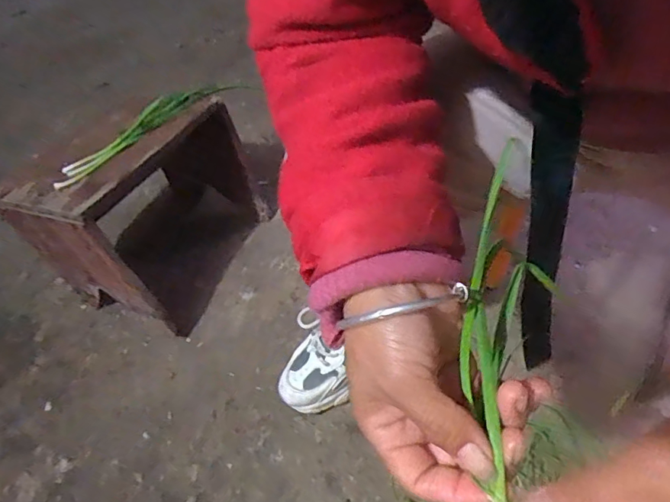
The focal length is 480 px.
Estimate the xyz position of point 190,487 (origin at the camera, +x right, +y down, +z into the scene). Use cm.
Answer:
(-18.3, 30.0, 61.1)

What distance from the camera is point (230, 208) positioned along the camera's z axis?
37.10 inches

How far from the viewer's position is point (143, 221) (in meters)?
0.961

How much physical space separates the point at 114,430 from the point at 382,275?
610mm

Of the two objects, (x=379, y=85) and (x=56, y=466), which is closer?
(x=379, y=85)

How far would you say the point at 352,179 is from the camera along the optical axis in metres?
0.235

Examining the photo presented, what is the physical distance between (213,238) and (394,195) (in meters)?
0.729

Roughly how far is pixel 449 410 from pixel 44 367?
2.514ft

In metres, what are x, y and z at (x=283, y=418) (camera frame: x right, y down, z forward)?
(-0.069, 0.226, 0.648)

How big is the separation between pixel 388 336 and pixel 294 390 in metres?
0.442

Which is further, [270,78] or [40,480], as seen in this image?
[40,480]

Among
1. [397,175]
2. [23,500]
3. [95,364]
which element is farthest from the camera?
[95,364]

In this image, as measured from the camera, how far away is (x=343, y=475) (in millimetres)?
585

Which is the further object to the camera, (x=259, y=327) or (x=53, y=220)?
(x=259, y=327)

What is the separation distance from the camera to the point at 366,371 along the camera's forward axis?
8.21 inches

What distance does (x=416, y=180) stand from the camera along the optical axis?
9.56 inches

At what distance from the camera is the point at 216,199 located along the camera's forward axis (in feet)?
3.174

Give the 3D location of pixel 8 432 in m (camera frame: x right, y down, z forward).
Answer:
(-0.459, 0.256, 0.683)

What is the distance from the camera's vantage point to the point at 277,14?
0.269 metres

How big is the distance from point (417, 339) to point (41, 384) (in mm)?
741

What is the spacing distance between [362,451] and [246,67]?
3.308ft

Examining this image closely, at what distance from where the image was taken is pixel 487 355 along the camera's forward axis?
0.696 ft

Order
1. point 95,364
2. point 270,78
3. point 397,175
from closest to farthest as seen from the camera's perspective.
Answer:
point 397,175, point 270,78, point 95,364
